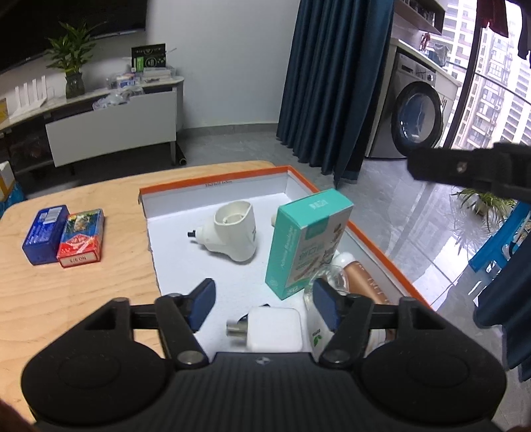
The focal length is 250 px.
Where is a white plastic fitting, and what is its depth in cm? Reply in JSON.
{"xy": [232, 234], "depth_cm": 25.1}
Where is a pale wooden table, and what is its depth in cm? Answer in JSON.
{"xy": [100, 292], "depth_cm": 22.5}
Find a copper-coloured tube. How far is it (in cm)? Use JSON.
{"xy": [363, 277], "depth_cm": 25.3}
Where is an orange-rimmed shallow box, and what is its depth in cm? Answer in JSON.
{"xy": [212, 181], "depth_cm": 34.0}
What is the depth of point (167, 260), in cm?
27.4
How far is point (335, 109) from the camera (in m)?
1.11
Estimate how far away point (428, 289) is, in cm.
80.6
